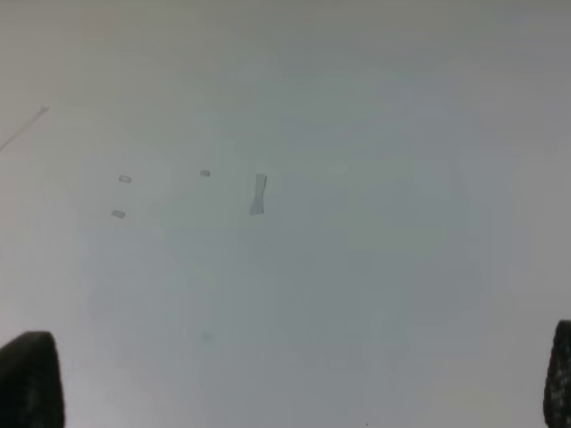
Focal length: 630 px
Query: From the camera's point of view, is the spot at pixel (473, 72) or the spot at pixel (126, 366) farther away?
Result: spot at pixel (473, 72)
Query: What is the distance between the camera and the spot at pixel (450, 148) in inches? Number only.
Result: 19.3
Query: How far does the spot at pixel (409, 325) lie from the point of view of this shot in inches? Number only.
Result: 15.4
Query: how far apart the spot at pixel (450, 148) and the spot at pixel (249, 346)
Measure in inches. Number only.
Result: 8.7
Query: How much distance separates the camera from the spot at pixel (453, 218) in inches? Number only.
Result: 17.5
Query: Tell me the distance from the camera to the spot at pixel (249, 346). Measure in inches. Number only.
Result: 15.5
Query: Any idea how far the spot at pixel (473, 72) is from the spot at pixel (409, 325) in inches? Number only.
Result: 10.2
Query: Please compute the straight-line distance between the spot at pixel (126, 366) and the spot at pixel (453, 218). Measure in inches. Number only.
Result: 9.4
